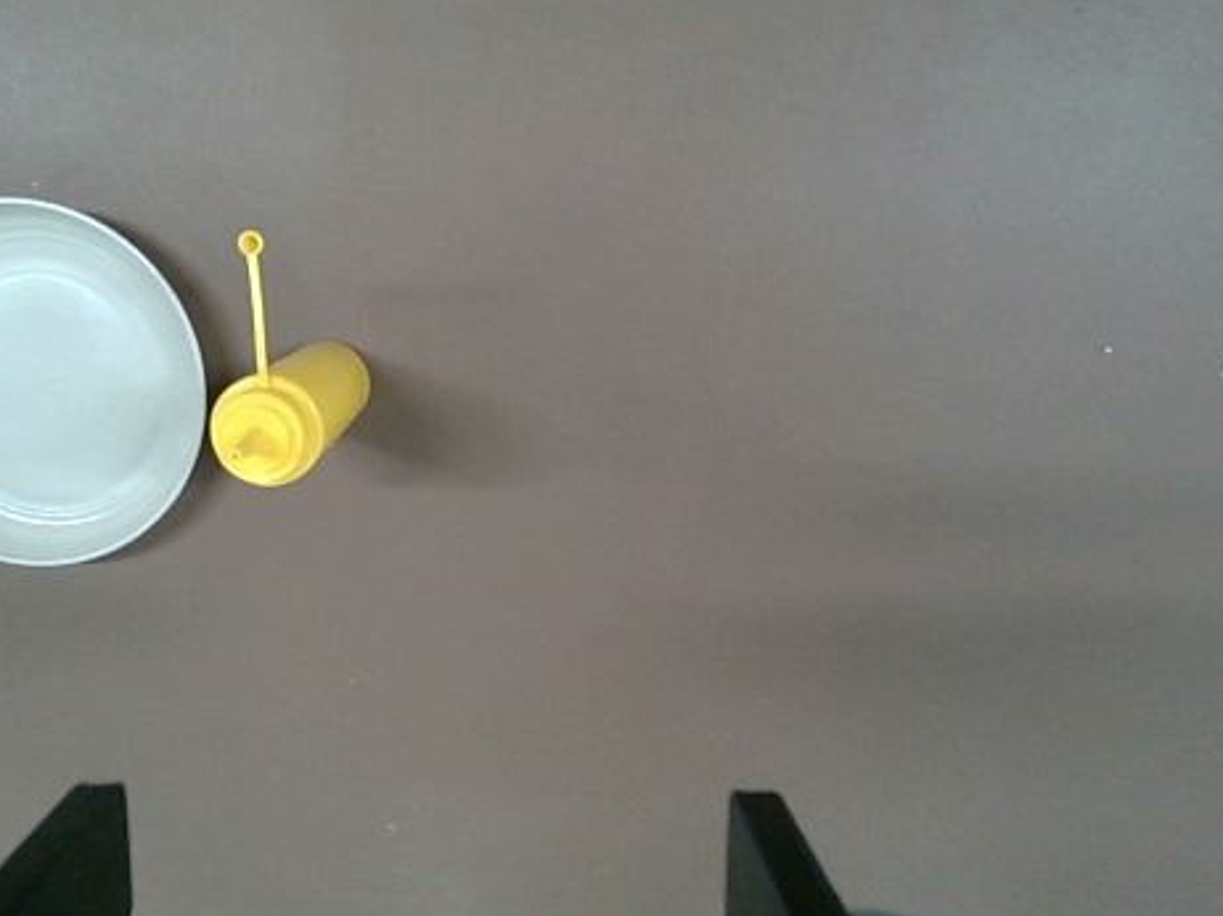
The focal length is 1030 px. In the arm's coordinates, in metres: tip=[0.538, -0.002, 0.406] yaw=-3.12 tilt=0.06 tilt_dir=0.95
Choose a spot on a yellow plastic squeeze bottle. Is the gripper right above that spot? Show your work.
Yellow plastic squeeze bottle: at (276, 422)
Spot straight below the gripper: (505, 427)
Offset right in the image ≈ -0.086 m
Offset up in the image ≈ 0.027 m
Image right, in the arm's axes = (cos(yaw), sin(yaw)) = (cos(-3.12), sin(-3.12)) = (-1.000, -0.022)
Image up, in the arm's axes = (-sin(yaw), cos(yaw)) = (0.022, -1.000)
Move = offset right × image right + offset up × image up = -0.086 × (-1.000, -0.022) + 0.027 × (0.022, -1.000) = (0.087, -0.025) m
Goal = tip + move = (0.538, -0.002) + (0.087, -0.025) = (0.625, -0.027) m
Length of the move = √(0.087² + (-0.025)²) = 0.091 m
Lined up (within 0.02 m)? 0.091 ≥ 0.02, so no
